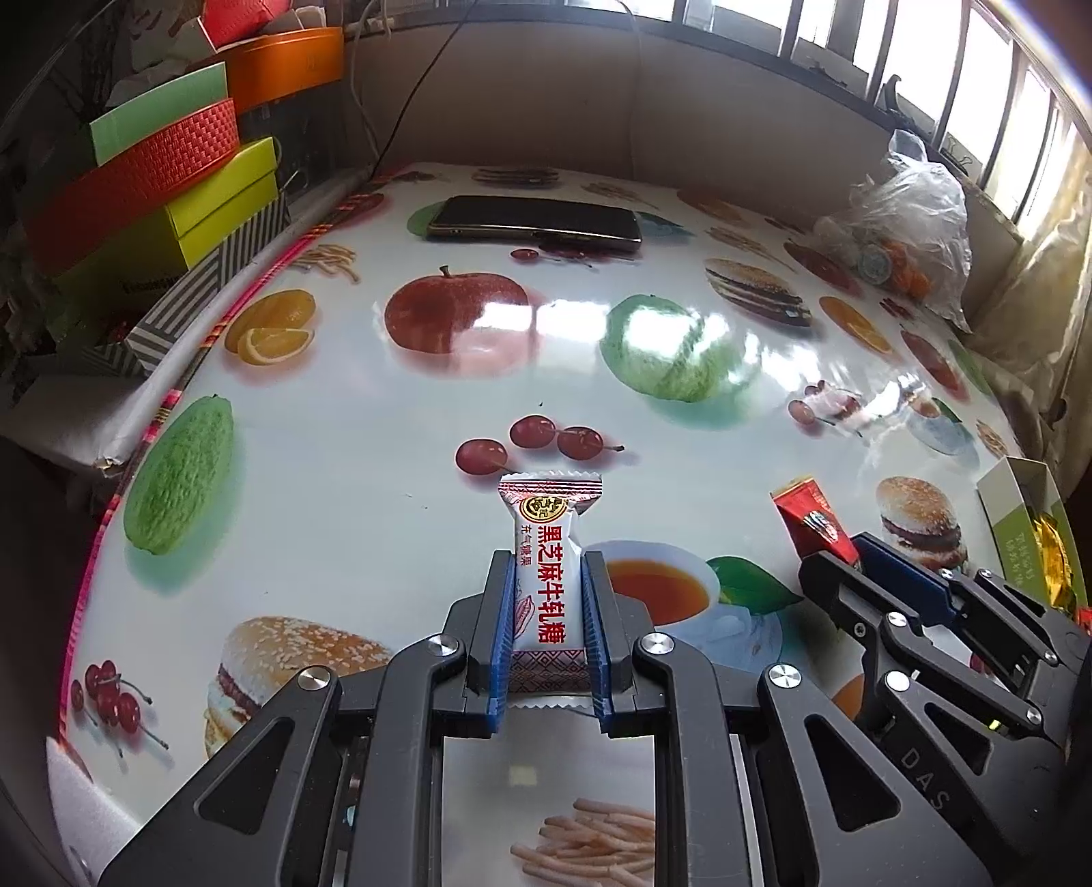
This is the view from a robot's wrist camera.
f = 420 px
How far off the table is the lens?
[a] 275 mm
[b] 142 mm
[b]
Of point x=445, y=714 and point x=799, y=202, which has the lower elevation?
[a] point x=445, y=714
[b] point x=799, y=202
[b]
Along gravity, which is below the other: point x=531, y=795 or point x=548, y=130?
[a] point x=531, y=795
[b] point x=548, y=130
[a]
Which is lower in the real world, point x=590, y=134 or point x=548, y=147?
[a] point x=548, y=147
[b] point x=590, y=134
[a]
